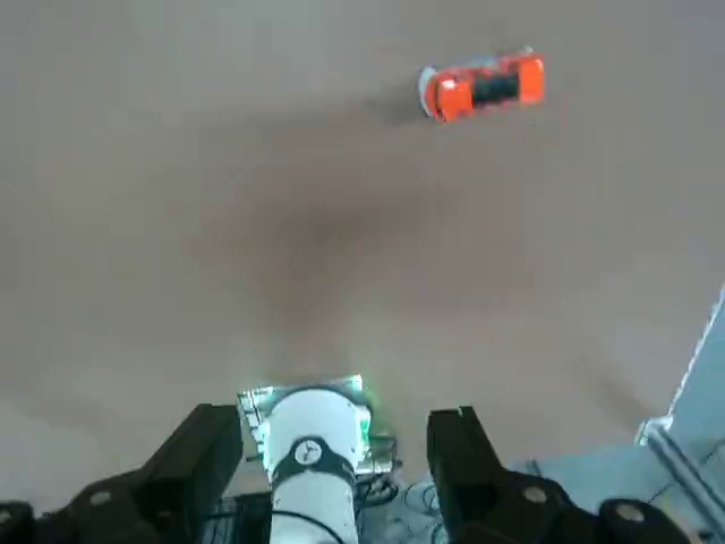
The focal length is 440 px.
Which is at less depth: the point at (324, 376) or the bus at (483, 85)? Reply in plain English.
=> Between the point at (324, 376) and the bus at (483, 85), the one that comes first in depth is the bus at (483, 85).
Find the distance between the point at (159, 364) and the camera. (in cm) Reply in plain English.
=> The range from the camera to the point at (159, 364) is 64.1 cm.
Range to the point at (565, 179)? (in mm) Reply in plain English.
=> The point at (565, 179) is at a depth of 554 mm.
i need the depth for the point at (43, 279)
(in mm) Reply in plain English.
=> The camera sees the point at (43, 279) at a depth of 555 mm.
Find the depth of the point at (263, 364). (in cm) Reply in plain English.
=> The point at (263, 364) is at a depth of 66.1 cm.
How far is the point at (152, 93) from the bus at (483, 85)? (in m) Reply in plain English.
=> The actual distance between the point at (152, 93) and the bus at (483, 85) is close to 0.343 m.
